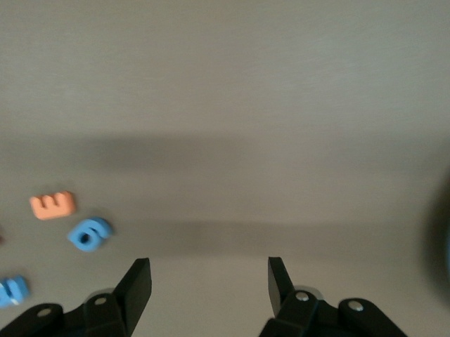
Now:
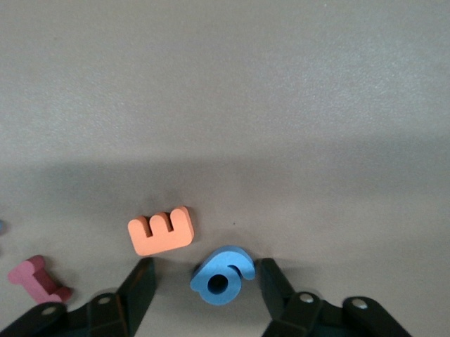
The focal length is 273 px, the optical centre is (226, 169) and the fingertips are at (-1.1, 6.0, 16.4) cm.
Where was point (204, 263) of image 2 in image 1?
[76, 225]
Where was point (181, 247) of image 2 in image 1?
[66, 215]
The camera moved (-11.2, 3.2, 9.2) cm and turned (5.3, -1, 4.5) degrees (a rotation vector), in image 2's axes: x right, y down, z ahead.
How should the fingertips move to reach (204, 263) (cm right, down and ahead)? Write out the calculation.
Match in image 1: (76, 225)
Lens distortion: small
Corrected for the turn = (76, 225) rotated by (-5.3, 1, -4.5) degrees = (84, 263)
Shift in x = 84 - 204 = -120 px
Pixels from centre = 84 - 226 = -142 px
Depth = (focal length × move right - pixels from centre × move ahead) / shift = (273 × (-11.2) - (-142) × 9.2) / (-120) = (-3057.6 - (-1306.4)) / (-120) = -1751.2 / (-120) = 14.6 cm
Right of the camera = (x - centre x) × depth / focal length = (204 - 226) × 14.6 / 273 = -1.2 cm
Down from the camera = (y - centre y) × depth / focal length = (263 - 169) × 14.6 / 273 = 5.0 cm
From the fingertips = (right, down, depth) - fingertips = (-1.2, 5.0, 14.6) - (-1.1, 6.0, 16.4) = (-0.1, -1.0, -1.8) cm
If I closed now, would that point be between the fingertips? maybe
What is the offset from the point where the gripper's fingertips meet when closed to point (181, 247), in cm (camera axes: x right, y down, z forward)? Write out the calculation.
Match in image 1: (66, 215)
Lens distortion: small
Corrected for the turn = (66, 215) rotated by (-5.3, 1, -4.5) degrees = (74, 253)
Shift in x = 74 - 181 = -107 px
Pixels from centre = 74 - 226 = -152 px
Depth = (focal length × move right - pixels from centre × move ahead) / shift = (273 × (-11.2) - (-152) × 9.2) / (-107) = (-3057.6 - (-1398.4)) / (-107) = -1659.2 / (-107) = 15.5 cm
Right of the camera = (x - centre x) × depth / focal length = (181 - 226) × 15.5 / 273 = -2.6 cm
Down from the camera = (y - centre y) × depth / focal length = (247 - 169) × 15.5 / 273 = 4.4 cm
From the fingertips = (right, down, depth) - fingertips = (-2.6, 4.4, 15.5) - (-1.1, 6.0, 16.4) = (-1.5, -1.6, -0.9) cm
If I closed now, would that point be between the fingertips? maybe
